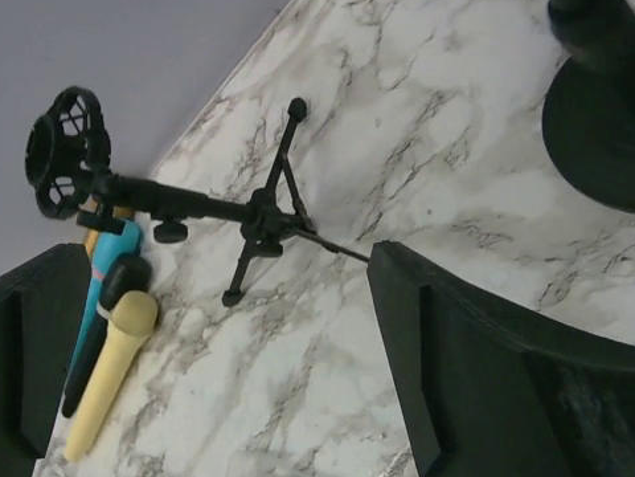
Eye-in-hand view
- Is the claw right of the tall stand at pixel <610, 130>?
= no
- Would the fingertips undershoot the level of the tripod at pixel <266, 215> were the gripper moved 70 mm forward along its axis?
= yes
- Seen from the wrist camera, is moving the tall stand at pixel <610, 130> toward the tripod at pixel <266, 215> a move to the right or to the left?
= left
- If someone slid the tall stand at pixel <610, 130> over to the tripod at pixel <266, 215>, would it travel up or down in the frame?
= down
